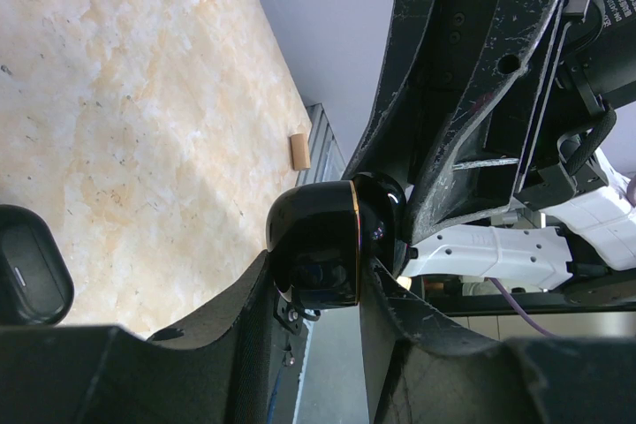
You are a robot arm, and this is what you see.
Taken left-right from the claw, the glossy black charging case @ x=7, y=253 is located 14 cm to the left.
